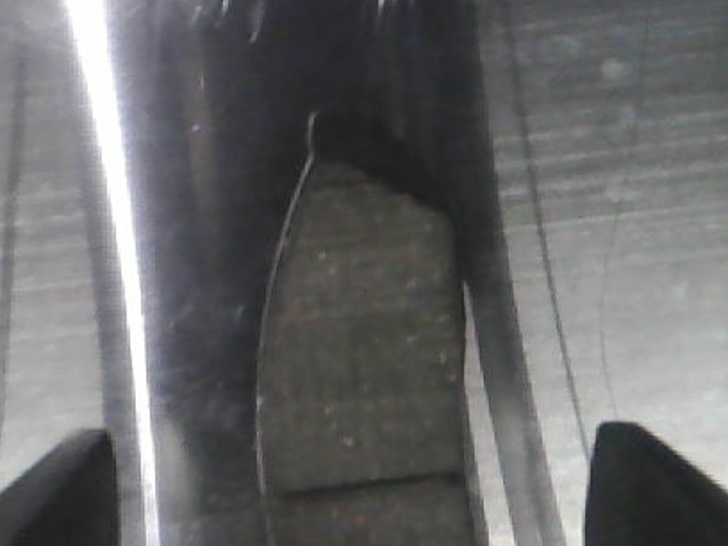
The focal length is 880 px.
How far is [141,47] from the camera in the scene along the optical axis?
15.0cm

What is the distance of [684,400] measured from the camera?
6.29 inches

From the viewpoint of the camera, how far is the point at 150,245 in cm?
15.5

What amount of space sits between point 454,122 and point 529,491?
0.068 metres

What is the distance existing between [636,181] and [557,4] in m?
0.034

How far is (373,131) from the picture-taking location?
0.498ft

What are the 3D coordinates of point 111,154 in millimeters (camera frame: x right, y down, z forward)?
(-44, -21, 153)

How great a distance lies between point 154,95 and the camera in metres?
0.151

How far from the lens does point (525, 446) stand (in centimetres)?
16.0

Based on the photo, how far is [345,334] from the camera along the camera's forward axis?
14.7 centimetres

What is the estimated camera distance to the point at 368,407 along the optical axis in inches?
5.81

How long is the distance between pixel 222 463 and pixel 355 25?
7.9cm

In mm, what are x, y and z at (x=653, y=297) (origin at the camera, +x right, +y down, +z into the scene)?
(52, 4, 158)

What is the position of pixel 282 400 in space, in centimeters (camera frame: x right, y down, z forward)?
(-1.4, 2.1, 14.7)

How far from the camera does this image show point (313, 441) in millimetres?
148

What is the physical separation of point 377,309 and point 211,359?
1.24 inches

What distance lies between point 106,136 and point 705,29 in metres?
0.106

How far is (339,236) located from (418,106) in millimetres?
28
